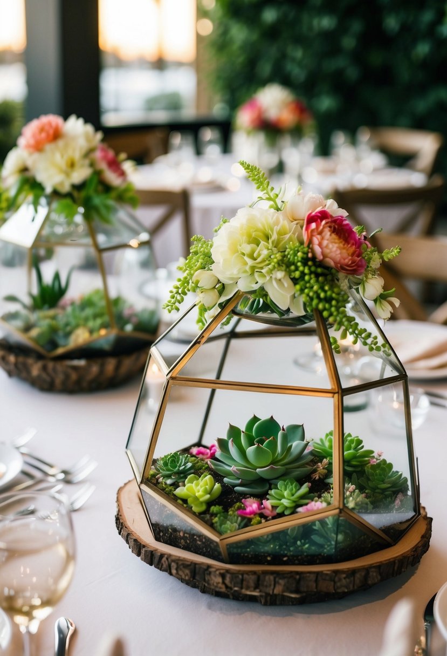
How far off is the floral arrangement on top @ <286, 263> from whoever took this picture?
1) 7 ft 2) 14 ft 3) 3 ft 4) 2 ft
3)
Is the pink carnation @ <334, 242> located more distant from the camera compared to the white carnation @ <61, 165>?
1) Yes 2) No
2)
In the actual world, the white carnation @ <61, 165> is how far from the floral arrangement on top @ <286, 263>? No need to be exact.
2 ft
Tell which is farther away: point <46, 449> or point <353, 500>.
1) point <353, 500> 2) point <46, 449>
2)
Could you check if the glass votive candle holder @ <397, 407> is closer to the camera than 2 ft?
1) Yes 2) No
2)
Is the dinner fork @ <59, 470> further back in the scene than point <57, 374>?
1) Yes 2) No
2)
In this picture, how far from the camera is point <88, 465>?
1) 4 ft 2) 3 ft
1)
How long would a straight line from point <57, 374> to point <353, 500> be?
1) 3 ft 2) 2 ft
2)
